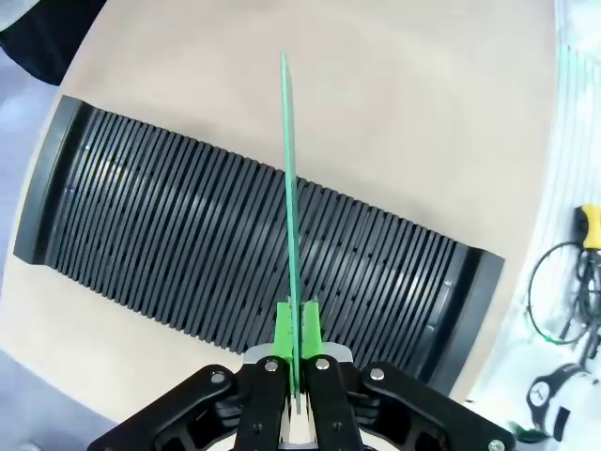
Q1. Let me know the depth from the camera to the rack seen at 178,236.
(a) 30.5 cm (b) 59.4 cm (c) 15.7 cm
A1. a

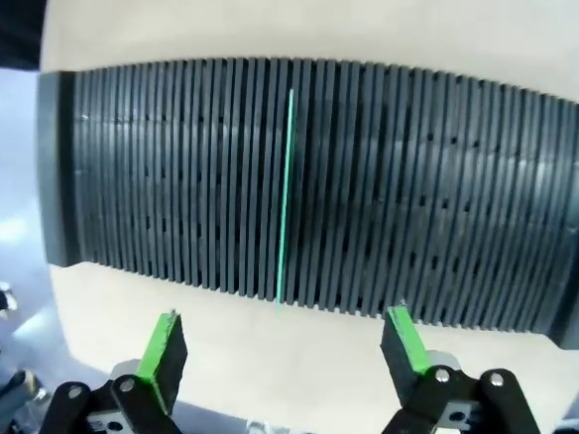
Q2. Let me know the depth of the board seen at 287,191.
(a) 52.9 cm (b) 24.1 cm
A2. b

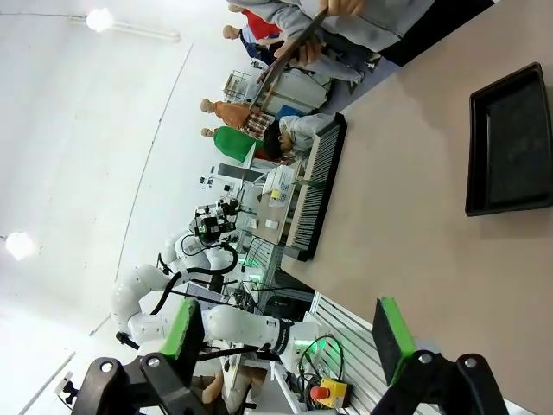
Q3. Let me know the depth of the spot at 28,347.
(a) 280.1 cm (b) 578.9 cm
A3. a

